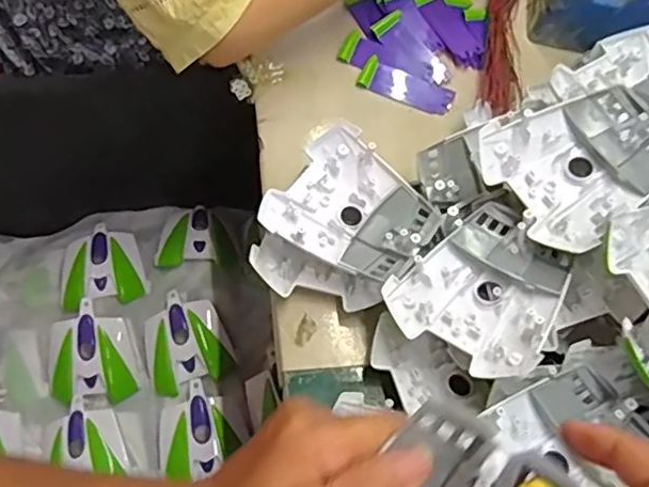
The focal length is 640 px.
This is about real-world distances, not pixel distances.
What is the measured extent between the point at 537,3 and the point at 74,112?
0.458 m

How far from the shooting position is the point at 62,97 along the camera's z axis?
624mm

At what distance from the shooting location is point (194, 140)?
0.739 m

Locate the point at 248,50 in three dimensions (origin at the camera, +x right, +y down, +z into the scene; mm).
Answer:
(-59, -149, 496)

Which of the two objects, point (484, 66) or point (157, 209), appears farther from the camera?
point (157, 209)

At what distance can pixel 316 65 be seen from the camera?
0.558m

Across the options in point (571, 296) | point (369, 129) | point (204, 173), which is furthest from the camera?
point (204, 173)

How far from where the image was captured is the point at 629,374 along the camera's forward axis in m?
0.421

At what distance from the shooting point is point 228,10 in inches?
18.10

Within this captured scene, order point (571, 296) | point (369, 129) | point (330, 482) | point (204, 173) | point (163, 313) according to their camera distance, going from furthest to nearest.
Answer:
point (204, 173), point (163, 313), point (369, 129), point (571, 296), point (330, 482)

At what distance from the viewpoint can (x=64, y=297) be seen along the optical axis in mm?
710

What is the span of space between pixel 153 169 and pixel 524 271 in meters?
0.480

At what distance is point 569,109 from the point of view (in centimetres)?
44.2

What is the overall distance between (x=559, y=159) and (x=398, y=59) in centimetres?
18.1

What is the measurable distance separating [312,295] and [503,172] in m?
0.156

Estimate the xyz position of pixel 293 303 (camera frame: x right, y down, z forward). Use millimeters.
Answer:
(-23, 43, 462)

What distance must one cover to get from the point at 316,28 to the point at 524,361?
0.344 m

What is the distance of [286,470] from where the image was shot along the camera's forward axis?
10.12 inches

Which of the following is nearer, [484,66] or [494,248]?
[494,248]

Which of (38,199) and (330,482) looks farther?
(38,199)

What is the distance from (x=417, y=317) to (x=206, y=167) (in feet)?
1.391

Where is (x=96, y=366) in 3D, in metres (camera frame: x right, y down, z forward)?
(-0.236, 0.128, 0.654)

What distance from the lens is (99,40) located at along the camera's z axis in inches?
24.88
